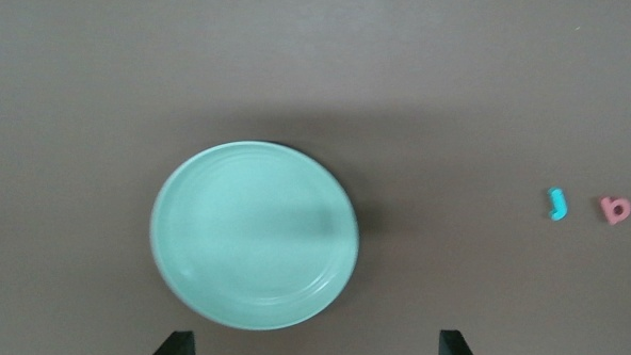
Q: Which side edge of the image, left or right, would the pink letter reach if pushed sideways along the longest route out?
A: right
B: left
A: B
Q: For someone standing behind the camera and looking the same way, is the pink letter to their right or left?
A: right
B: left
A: A
